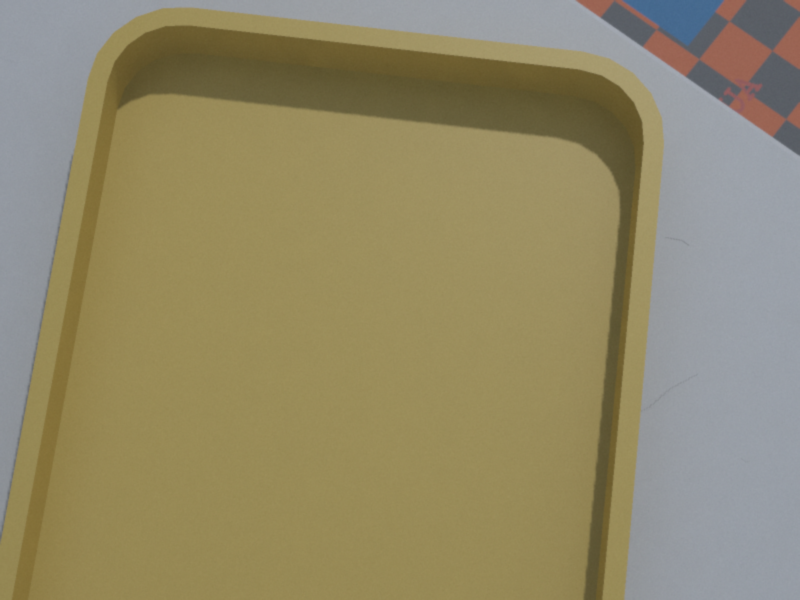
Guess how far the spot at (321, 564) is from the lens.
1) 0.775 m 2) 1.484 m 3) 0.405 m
3) 0.405 m
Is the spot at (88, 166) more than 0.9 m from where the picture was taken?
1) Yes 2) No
2) No
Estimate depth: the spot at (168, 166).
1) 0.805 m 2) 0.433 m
2) 0.433 m
